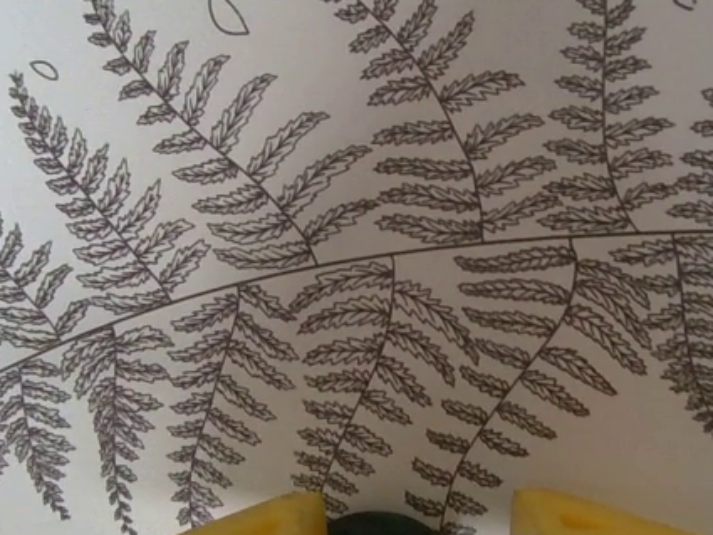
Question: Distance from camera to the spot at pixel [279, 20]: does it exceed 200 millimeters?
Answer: no

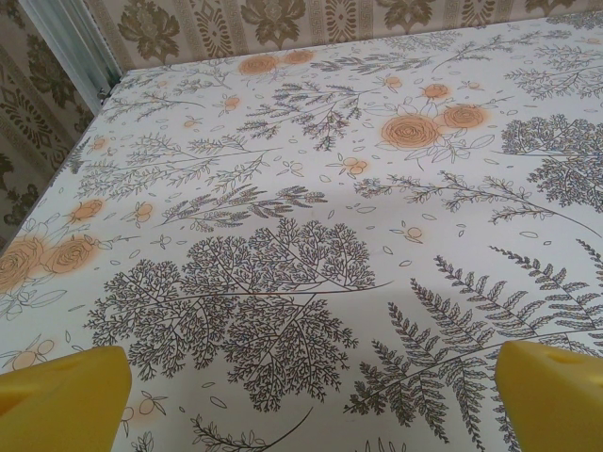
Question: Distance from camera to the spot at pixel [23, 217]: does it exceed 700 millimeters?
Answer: no

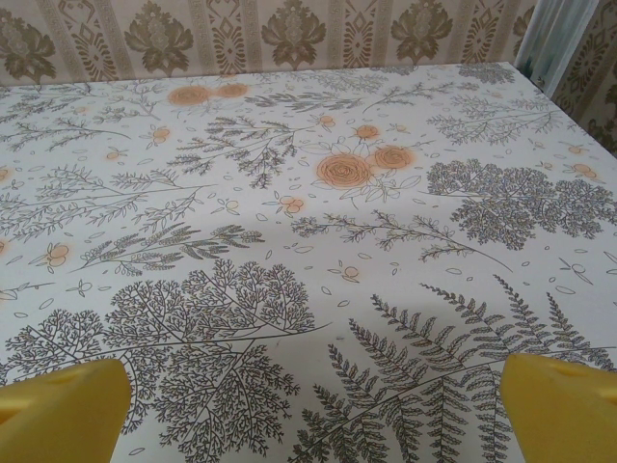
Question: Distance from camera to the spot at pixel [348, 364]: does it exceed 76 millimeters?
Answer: yes

